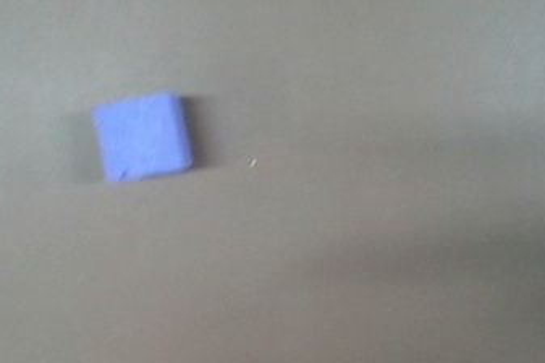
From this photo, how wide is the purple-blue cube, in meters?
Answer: 0.07 m.
